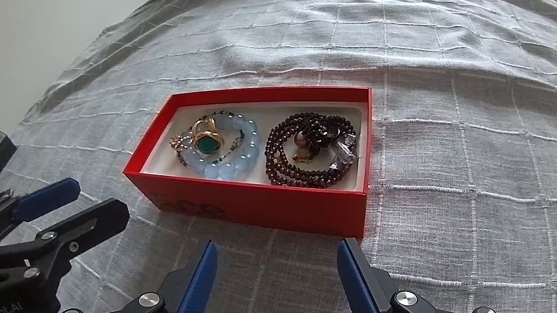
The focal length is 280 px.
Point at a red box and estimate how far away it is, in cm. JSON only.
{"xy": [328, 211], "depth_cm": 16.4}
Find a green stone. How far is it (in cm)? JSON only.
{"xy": [206, 145], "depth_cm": 21.0}
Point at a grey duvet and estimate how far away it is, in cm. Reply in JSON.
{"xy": [507, 197], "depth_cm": 16.6}
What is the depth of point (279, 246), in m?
0.194
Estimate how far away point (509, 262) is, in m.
0.140
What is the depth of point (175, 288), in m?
0.084
